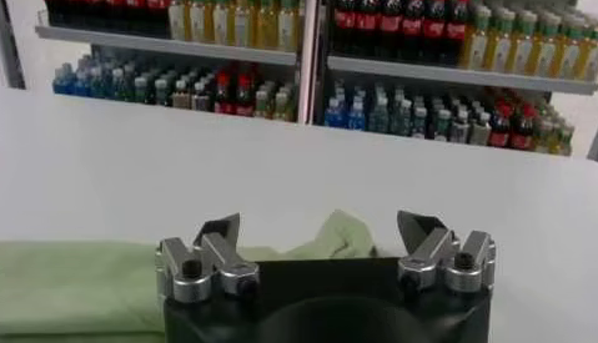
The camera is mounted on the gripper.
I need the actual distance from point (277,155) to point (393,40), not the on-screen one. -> About 96 cm.
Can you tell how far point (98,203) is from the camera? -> About 40 cm.
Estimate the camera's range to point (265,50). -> About 136 cm.
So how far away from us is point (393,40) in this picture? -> About 131 cm.
